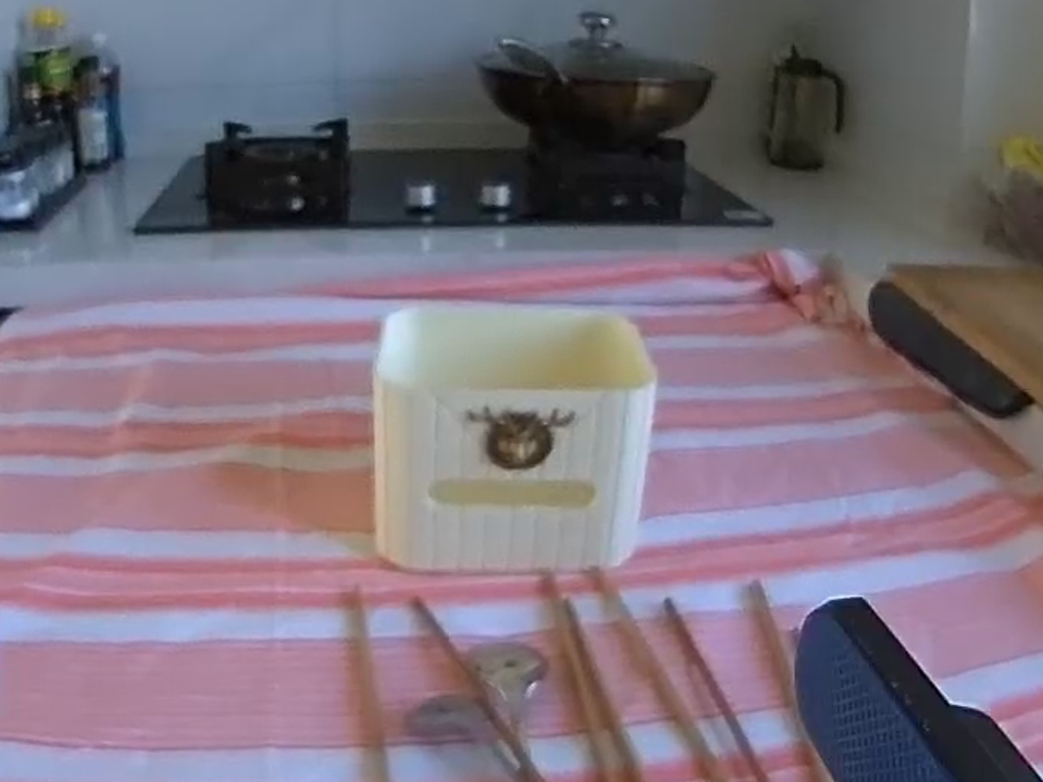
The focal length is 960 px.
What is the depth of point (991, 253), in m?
0.981
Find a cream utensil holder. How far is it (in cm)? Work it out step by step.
Pixel: (516, 421)
Edges: (374, 438), (650, 438)
Size in the image = 650 - 374 = 276 px
Real size ≈ 15.7 cm
Distance = focal length · real size / size in the image = 960 · 15.7 / 276 = 54.6 cm
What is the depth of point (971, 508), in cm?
58.1
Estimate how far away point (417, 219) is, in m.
1.073
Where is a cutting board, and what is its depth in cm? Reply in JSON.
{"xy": [1029, 324], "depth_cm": 71.4}
